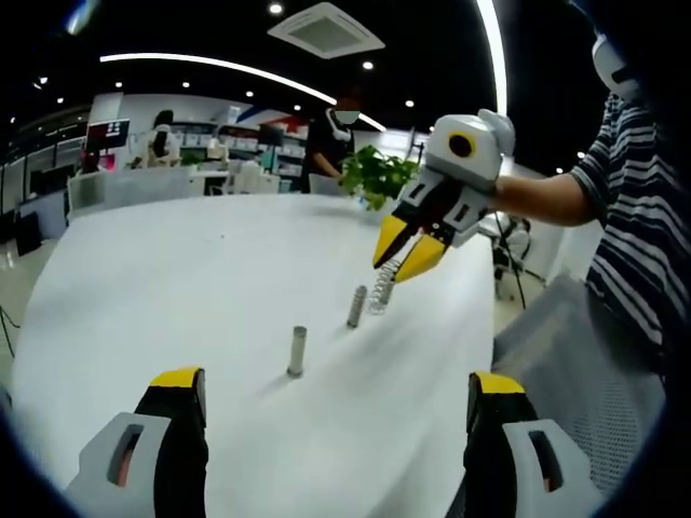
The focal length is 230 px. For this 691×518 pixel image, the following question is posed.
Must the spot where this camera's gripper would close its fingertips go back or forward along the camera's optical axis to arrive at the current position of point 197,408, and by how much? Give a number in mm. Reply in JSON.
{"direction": "back", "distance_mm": 52}

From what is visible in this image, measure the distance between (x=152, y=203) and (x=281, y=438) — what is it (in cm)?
102.1

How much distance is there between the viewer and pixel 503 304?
2372 mm

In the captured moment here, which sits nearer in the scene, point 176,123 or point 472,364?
point 472,364

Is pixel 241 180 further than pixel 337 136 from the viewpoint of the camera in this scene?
Yes

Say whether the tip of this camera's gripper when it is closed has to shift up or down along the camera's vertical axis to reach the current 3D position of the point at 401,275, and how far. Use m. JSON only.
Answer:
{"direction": "up", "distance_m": 0.052}

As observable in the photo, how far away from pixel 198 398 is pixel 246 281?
29.0cm

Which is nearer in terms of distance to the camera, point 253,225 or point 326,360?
point 326,360

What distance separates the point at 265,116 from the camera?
13.567 ft

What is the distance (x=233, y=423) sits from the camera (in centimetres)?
13.7

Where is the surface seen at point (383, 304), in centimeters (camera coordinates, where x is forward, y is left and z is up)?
(35.8, -6.5, -6.0)

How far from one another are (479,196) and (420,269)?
10.2cm

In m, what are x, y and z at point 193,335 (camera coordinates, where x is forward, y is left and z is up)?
(0.210, 0.168, -0.077)

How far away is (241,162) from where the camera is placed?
8.062 ft

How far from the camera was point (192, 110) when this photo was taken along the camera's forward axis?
2.901 meters

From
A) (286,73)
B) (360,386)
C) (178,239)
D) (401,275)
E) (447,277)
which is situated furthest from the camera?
(286,73)

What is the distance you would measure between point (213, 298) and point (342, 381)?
0.679ft

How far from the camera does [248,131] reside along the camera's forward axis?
3968mm

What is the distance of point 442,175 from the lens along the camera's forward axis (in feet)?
0.684

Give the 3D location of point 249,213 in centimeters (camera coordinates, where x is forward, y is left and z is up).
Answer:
(75.2, 33.1, 19.2)

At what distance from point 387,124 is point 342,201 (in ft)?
14.127

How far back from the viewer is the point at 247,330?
244mm

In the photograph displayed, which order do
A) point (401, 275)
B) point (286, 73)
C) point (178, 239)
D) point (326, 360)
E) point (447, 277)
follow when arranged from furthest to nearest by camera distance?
point (286, 73), point (447, 277), point (178, 239), point (326, 360), point (401, 275)

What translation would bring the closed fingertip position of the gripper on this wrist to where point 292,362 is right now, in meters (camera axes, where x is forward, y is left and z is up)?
(0.080, 0.051, -0.029)

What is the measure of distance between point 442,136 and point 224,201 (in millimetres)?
955

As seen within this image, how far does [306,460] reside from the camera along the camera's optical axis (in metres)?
0.124

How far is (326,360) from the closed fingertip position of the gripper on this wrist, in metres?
0.124
